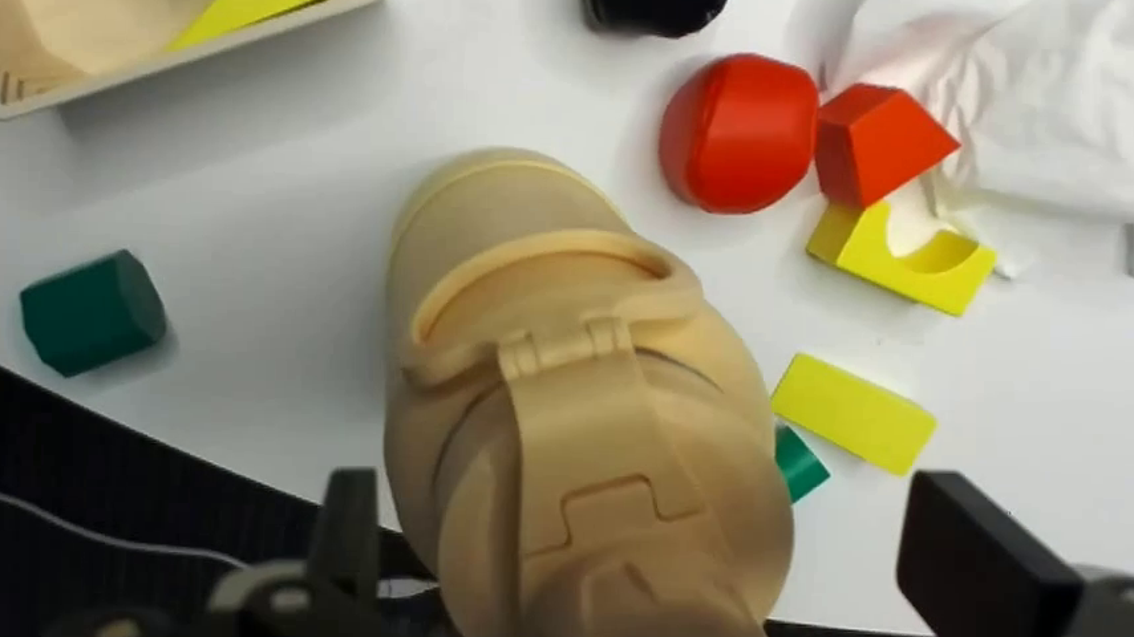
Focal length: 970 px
Does the yellow block at [831, 402] exceed the width that fits between gripper fingers opened to 0.53 inches? Yes or no?
Yes.

Starting from the yellow block at [831, 402], which way in the image do you go to reach the red block at [885, 141]: up or down?
up

Picture the camera frozen in place: which way must the red block at [885, 141] move to reach the horizontal centre of the image?
left

is the red block at [885, 141] less than 3.3 inches across
Yes or no?
Yes.

